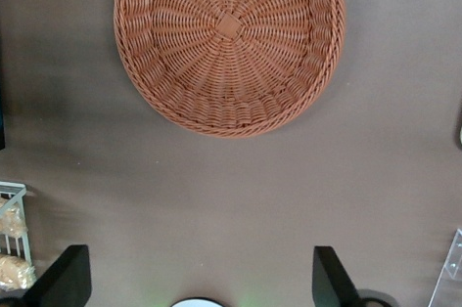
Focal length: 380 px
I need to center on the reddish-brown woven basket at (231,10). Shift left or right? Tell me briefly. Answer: Right, as far as I can tell.
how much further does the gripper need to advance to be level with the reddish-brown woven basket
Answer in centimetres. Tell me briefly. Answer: Around 37.2 centimetres to go.
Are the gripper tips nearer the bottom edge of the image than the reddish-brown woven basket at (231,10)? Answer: Yes.
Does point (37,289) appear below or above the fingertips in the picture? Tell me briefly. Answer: In the picture, point (37,289) is below the fingertips.
